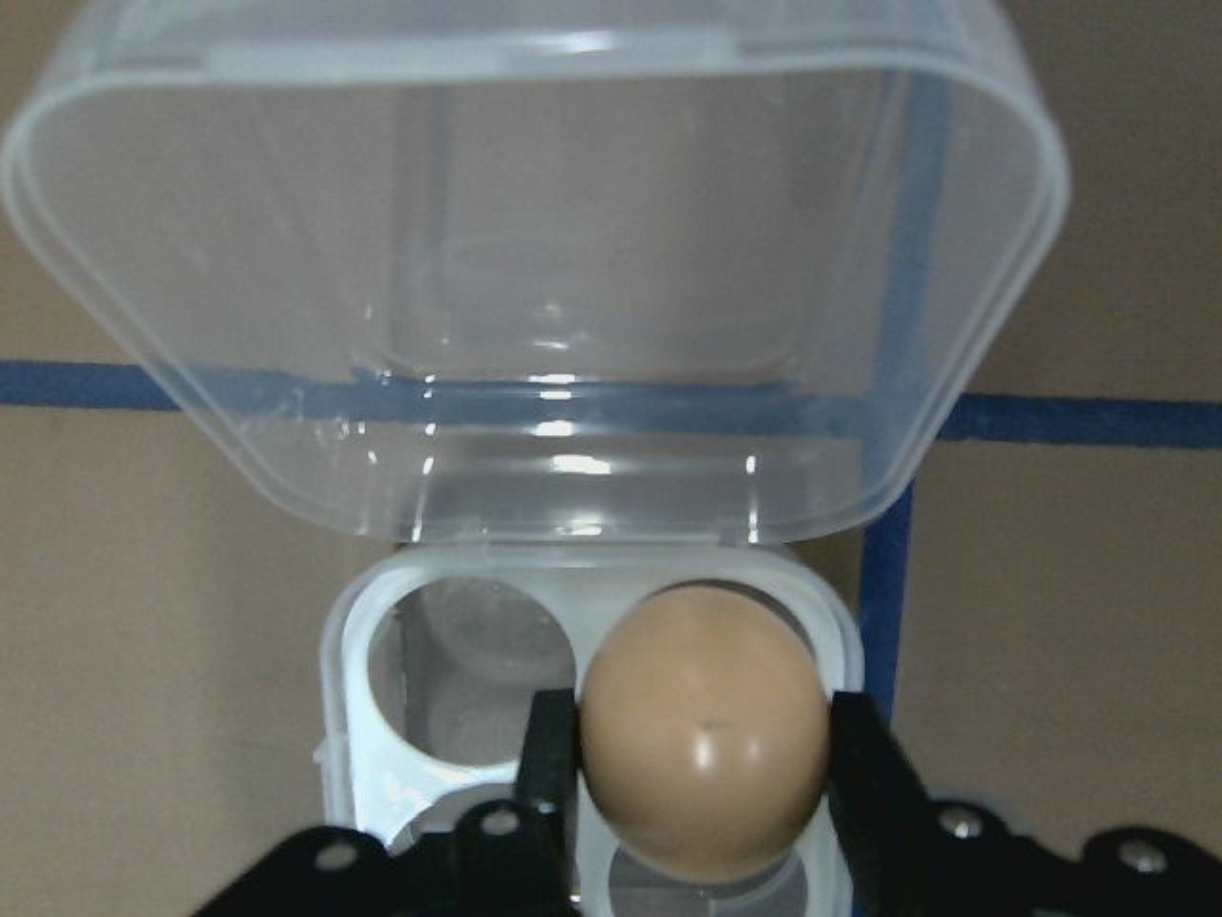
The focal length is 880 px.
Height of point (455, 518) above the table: 2.2cm
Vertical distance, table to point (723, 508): 1.5cm
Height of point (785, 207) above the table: 0.0cm
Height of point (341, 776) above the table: 3.3cm
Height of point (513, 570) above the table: 3.1cm
